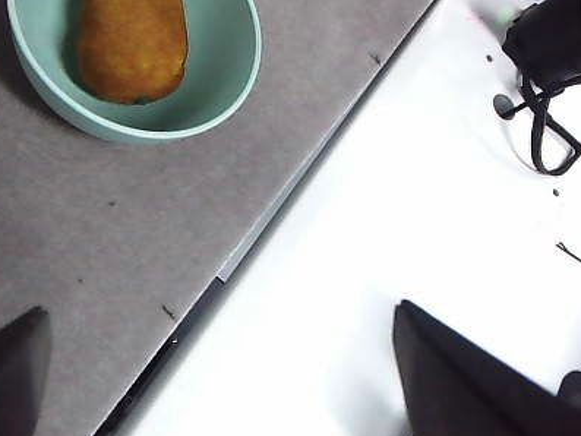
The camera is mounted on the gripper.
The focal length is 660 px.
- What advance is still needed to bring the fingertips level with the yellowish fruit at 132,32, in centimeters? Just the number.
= 20.6
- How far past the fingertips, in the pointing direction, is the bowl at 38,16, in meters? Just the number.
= 0.229
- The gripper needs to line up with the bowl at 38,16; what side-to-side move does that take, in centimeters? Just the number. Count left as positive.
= +9.3
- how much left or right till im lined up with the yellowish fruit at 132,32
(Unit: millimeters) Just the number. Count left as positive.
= +44
